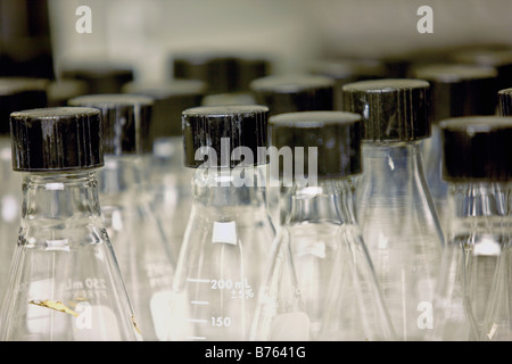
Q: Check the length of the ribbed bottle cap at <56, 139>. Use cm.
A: 3.8 cm
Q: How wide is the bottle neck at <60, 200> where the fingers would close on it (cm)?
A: 3.4 cm
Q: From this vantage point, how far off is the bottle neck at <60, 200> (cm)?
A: 53.9 cm
